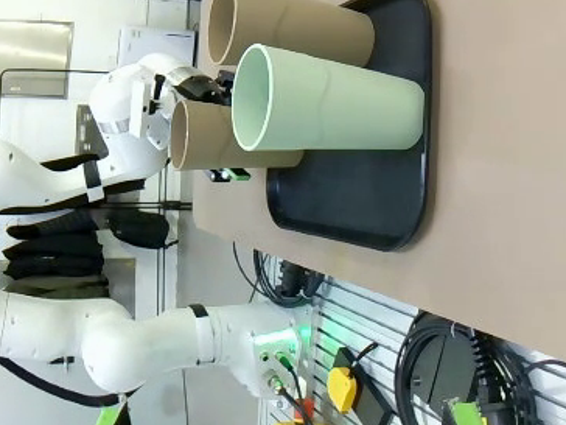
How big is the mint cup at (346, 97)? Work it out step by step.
Real size: about 16.9 cm
Opposite edges: (234, 97), (423, 97)
Size in the image = 423 - 234 = 189 px
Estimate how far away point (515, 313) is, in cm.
39.9
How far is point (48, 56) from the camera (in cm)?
383.4
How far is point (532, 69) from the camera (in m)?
0.372
